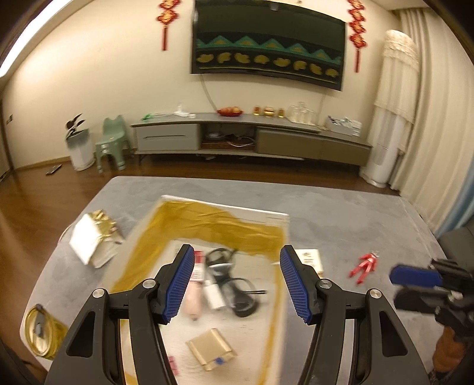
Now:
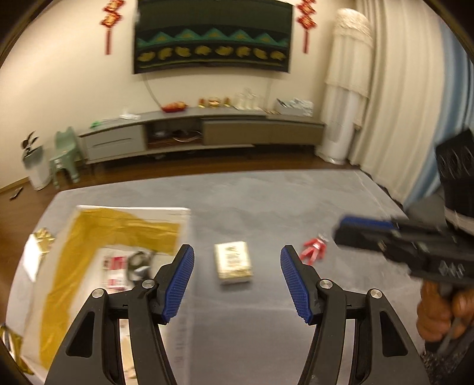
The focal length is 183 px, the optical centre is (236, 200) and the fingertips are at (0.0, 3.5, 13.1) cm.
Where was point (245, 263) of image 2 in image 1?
[319, 267]
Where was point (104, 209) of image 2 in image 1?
[195, 203]
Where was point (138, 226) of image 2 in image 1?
[229, 224]
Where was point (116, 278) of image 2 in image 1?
[194, 271]
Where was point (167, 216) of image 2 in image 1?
[265, 219]
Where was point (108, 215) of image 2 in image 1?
[197, 209]
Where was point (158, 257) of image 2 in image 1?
[238, 255]
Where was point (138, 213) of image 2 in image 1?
[235, 211]
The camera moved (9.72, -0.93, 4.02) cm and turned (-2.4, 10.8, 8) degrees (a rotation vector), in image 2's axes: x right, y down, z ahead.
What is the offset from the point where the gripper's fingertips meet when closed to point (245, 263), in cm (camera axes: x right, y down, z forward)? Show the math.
In image 1: (319, 267)
Lens distortion: too large to triangulate
Depth by eye: about 29.8 cm
Right of the camera: about 1.5 cm
Down from the camera: about 10.7 cm
From the fingertips = (right, down, depth) - fingertips = (1.5, 10.7, 29.8) - (0.0, 3.5, 13.1) = (1.5, 7.2, 16.7) cm
Between the fingers? no
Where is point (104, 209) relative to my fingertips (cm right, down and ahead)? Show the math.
In image 1: (195, 203)
Lens distortion: too large to triangulate
Depth by eye: about 24.2 cm
Right of the camera: about -21.7 cm
Down from the camera: about 1.4 cm
From the fingertips = (right, down, depth) - fingertips = (-21.7, 1.4, 24.2) - (0.0, 3.5, 13.1) = (-21.7, -2.1, 11.1) cm
Between the fingers? no
